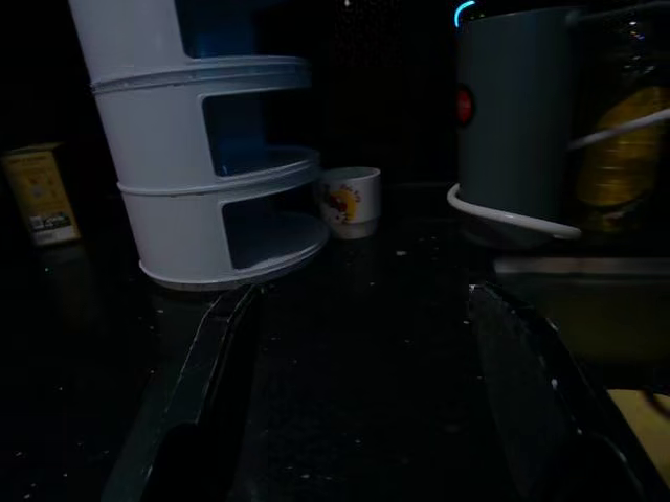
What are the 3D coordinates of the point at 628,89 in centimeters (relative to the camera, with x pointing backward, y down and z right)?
(-44.8, -16.9, 30.9)

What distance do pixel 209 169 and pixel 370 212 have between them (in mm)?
207

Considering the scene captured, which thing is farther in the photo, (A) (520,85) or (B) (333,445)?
(A) (520,85)

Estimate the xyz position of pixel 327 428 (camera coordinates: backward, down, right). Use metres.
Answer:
(-0.256, 0.107, -0.005)

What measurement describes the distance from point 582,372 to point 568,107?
0.434 m

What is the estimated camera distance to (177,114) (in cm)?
39.2

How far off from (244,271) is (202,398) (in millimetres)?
385

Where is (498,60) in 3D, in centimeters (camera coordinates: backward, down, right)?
(-40.6, -18.1, 15.6)

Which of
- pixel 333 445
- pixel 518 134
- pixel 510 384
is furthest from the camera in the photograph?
pixel 518 134

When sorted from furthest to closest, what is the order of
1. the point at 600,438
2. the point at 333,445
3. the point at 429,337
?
1. the point at 429,337
2. the point at 333,445
3. the point at 600,438

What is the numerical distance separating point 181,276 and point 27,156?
12.14 inches

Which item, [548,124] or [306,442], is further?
[548,124]

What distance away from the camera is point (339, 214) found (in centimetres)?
53.6

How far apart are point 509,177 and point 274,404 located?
12.85 inches

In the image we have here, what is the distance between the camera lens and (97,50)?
1.291ft

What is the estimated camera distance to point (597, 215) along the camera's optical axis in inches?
19.63

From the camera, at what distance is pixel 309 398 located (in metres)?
0.280

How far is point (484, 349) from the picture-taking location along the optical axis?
101 millimetres

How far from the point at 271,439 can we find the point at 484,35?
39.6 centimetres

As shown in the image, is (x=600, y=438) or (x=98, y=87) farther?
(x=98, y=87)

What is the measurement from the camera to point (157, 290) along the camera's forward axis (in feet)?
1.473

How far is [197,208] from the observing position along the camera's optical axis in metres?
0.421

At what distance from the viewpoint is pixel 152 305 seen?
16.43 inches
